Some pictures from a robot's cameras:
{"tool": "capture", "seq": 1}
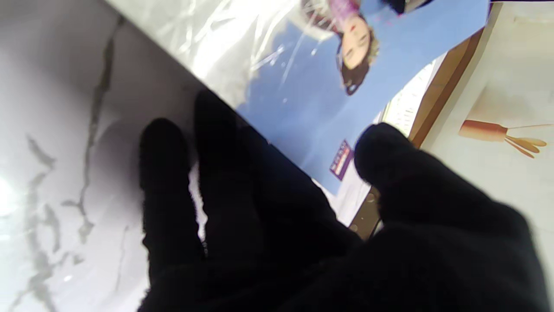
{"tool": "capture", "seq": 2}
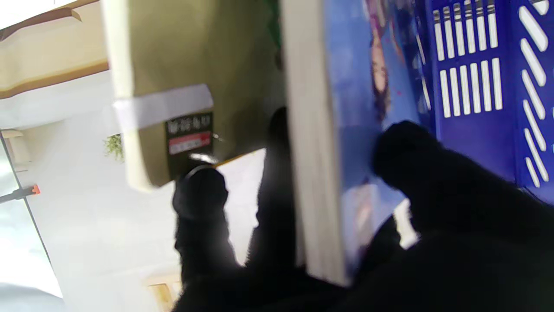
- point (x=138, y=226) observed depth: 0.514m.
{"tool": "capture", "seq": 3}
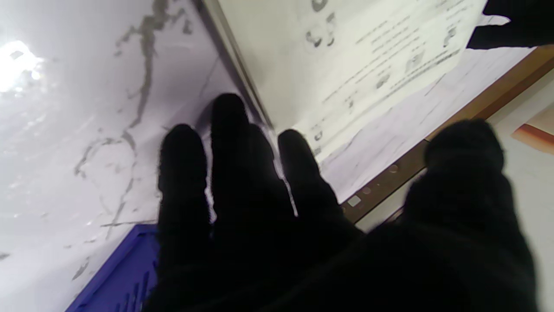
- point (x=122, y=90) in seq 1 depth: 0.085m.
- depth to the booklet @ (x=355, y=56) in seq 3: 0.146m.
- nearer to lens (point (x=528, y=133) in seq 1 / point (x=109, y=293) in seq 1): Point (x=109, y=293) in seq 1.
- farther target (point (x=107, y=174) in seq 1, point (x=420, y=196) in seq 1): Point (x=107, y=174) in seq 1.
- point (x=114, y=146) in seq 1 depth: 0.090m.
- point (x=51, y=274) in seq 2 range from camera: 0.544m.
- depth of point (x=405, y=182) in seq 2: 0.071m.
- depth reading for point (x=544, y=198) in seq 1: 0.416m.
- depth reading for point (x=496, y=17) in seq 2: 0.192m.
